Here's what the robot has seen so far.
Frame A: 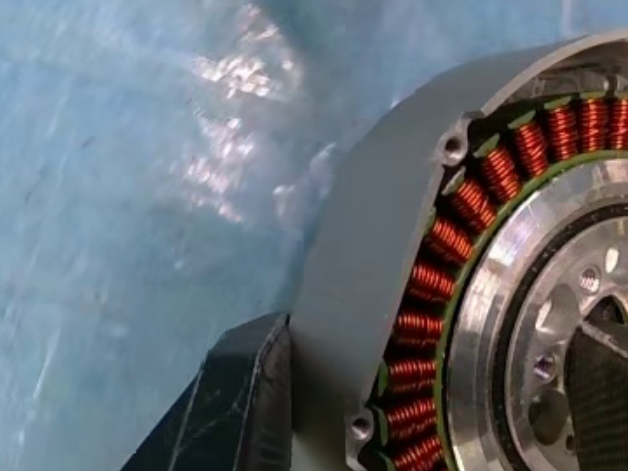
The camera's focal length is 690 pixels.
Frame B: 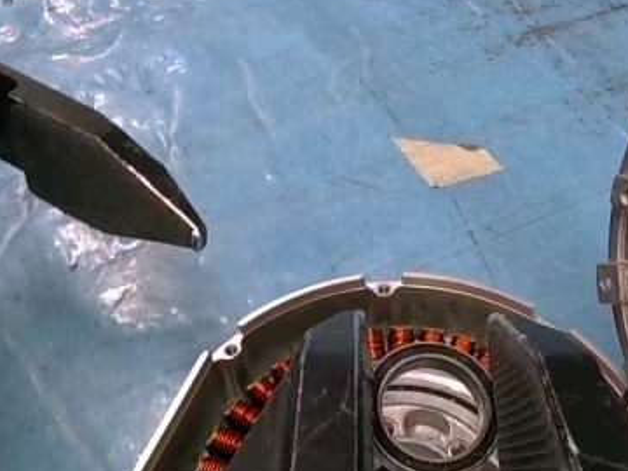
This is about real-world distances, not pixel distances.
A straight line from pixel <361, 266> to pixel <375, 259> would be 0.5 centimeters long.
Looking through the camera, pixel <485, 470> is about 11.9 centimeters away.
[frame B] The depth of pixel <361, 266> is 19.2 centimeters.
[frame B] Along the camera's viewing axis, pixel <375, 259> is 19.3 centimeters out.
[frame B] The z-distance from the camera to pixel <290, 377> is 8.2 centimeters.
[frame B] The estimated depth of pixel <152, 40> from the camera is 27.9 centimeters.
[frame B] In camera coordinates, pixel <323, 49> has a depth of 26.5 centimeters.
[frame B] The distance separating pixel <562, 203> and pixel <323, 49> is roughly 11.3 centimeters.
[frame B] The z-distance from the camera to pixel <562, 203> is 20.1 centimeters.
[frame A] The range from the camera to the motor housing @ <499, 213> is 9.5 centimeters.
